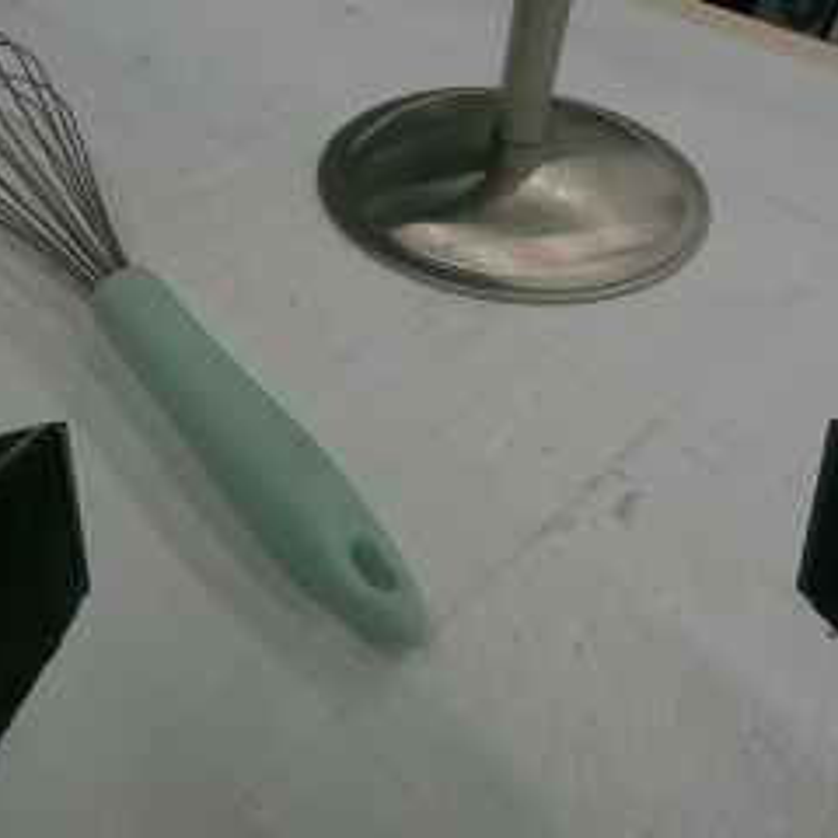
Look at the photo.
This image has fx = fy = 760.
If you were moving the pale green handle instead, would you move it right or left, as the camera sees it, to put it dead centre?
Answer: Right
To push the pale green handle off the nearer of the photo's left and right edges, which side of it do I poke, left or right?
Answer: Right
